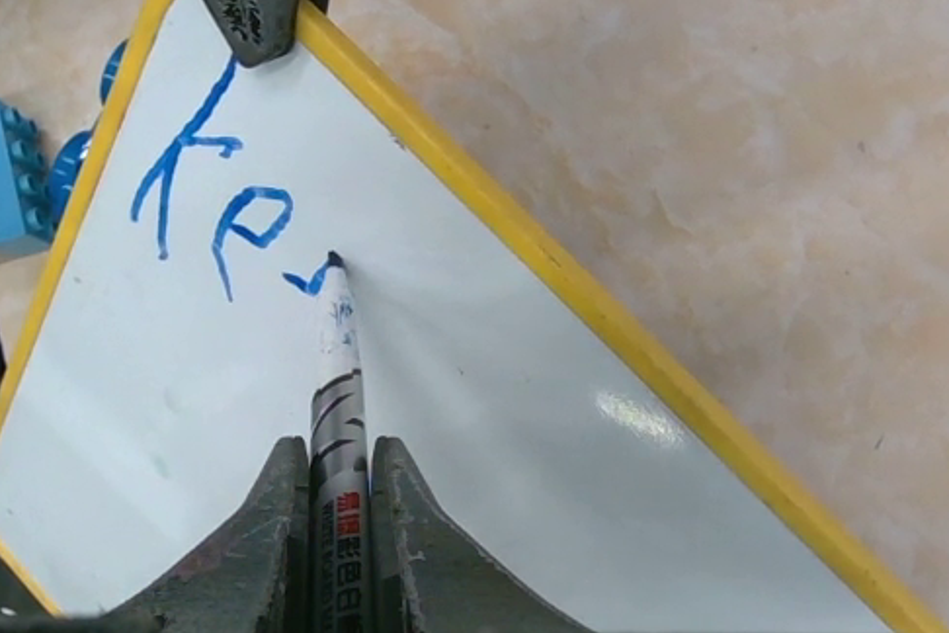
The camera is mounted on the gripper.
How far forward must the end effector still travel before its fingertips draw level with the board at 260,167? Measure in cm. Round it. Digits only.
7
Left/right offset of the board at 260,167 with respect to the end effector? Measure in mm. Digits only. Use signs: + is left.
21
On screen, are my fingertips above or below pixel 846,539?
above
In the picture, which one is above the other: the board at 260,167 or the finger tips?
the board at 260,167
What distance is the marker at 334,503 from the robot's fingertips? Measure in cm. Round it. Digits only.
4
